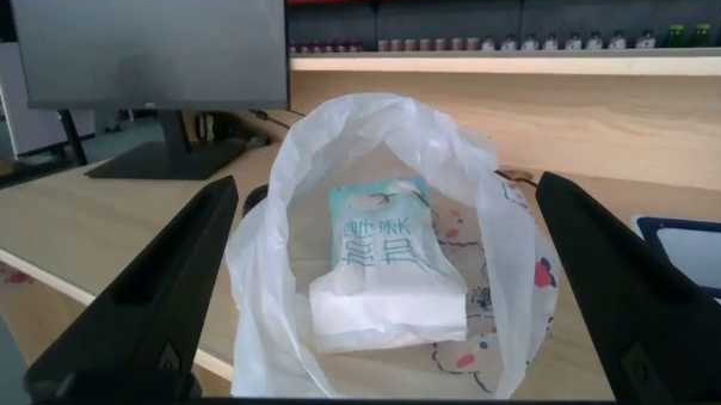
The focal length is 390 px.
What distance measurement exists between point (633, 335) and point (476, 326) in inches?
9.21

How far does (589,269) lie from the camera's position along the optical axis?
97mm

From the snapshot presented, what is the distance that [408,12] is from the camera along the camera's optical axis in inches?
80.20

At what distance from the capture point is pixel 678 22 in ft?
5.224

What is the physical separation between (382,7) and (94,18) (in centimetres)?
170.0

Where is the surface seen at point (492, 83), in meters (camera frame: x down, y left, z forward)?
(-0.182, -0.201, 0.600)

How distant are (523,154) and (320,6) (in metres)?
2.002

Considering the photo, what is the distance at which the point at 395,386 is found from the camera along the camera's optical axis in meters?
0.246

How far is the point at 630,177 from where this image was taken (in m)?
0.568

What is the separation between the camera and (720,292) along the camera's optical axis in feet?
0.844

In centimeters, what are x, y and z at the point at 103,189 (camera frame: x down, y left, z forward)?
(-2.1, 41.9, 63.3)

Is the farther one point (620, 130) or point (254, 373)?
point (620, 130)

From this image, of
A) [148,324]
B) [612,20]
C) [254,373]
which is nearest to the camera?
[148,324]

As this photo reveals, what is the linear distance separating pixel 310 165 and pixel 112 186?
0.449 m

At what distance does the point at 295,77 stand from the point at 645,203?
59.9cm

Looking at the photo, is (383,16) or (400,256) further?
(383,16)

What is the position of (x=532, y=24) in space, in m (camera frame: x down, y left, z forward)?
(-0.832, -0.804, 1.827)

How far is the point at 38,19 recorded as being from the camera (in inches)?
25.82

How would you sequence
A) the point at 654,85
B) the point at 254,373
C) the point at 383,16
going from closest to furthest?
the point at 254,373 < the point at 654,85 < the point at 383,16

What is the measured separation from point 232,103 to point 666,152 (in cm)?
66.1

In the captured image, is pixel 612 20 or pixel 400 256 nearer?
pixel 400 256

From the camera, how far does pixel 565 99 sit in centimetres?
56.6

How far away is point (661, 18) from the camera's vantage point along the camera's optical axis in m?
1.612
